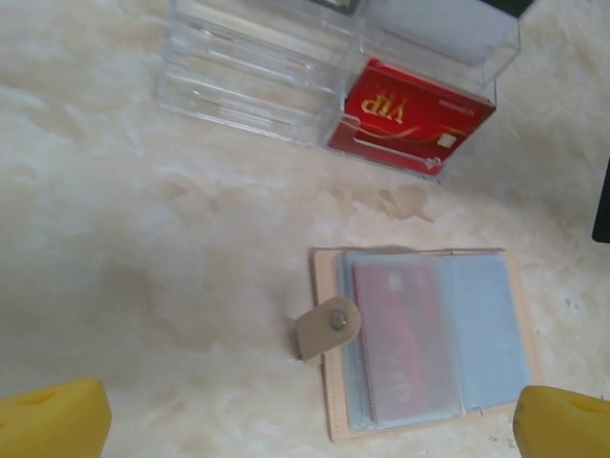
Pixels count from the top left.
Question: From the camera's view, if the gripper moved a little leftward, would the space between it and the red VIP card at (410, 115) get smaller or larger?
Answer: Larger.

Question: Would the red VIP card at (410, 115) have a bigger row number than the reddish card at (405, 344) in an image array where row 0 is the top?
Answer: No.

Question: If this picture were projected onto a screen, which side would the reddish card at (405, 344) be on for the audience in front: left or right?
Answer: Right.

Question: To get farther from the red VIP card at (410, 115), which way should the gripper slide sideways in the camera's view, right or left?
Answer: Left.

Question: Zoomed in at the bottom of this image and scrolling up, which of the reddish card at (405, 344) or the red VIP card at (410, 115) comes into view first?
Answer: The reddish card.

